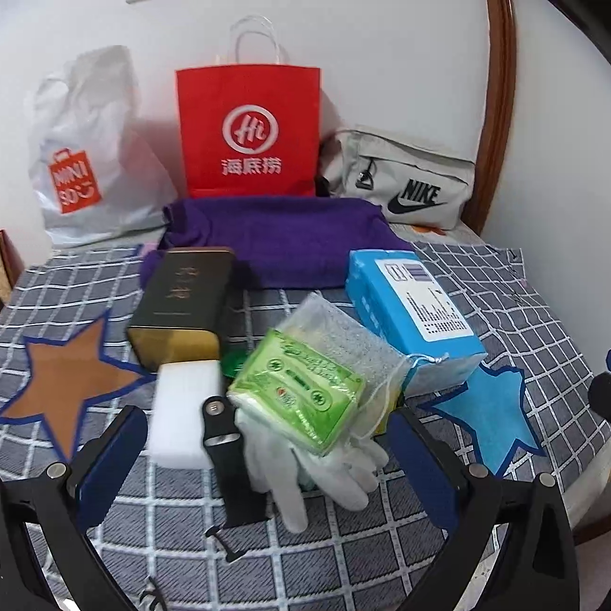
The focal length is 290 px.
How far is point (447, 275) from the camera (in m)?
0.362
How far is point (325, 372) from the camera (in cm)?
17.4
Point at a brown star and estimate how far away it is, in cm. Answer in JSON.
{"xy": [74, 376], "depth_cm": 24.1}
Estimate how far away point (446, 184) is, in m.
0.444
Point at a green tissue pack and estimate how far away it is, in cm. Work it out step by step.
Position in the image: (293, 389)
Edge pixels: (248, 358), (347, 422)
Size in pixels = √((347 − 248)² + (422 − 358)²) = 118 px
Real size ≈ 7.2 cm
Depth = focal length × real size / size in pixels = 290 × 7.2 / 118 = 17.7 cm
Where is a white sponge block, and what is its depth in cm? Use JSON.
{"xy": [184, 385], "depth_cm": 20.6}
